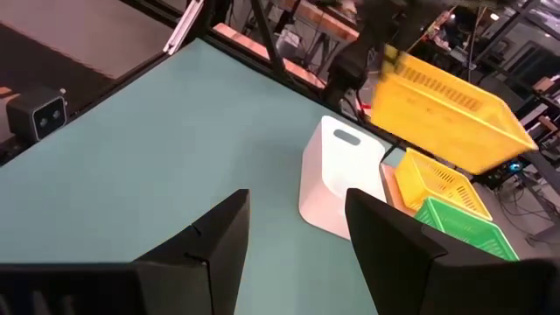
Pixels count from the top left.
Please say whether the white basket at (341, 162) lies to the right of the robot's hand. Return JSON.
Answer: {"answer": true}
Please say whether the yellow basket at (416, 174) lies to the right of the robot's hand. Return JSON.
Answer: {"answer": true}
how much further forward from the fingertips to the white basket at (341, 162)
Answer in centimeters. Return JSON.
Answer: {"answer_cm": 33.6}
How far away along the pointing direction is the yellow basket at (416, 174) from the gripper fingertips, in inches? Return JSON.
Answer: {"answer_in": 13.4}
